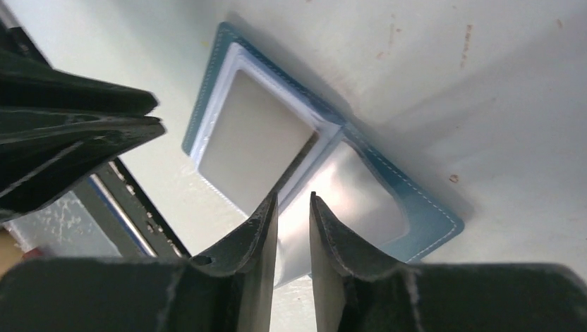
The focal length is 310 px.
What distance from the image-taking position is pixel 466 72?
11.8 centimetres

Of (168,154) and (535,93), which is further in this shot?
(168,154)

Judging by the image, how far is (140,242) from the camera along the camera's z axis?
33.6 centimetres

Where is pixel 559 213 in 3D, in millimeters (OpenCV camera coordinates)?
(110, 20, 123)

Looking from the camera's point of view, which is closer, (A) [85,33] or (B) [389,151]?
(B) [389,151]

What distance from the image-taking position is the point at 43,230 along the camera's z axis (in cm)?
50.1

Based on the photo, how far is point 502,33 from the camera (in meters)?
0.107

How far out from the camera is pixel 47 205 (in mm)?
154

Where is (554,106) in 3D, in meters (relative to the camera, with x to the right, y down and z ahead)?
(0.095, -0.022, 0.109)

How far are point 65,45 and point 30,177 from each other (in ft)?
0.510

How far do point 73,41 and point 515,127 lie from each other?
30.0 centimetres

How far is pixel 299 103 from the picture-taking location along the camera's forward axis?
0.152 m

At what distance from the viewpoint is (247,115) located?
0.571ft

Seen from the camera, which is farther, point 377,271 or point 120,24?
point 120,24

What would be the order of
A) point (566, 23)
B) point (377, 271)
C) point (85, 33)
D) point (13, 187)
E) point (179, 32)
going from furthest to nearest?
1. point (85, 33)
2. point (179, 32)
3. point (13, 187)
4. point (566, 23)
5. point (377, 271)

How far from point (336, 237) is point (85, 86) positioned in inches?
5.25

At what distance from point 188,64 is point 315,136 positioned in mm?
96

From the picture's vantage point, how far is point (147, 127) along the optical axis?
15.9 centimetres

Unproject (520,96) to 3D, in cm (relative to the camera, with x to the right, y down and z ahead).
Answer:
(8.5, -2.6, 11.3)

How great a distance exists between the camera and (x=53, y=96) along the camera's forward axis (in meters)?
0.134

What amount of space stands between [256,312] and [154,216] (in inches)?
10.26

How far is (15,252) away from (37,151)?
0.700m

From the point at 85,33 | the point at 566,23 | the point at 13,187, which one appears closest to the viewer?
the point at 566,23
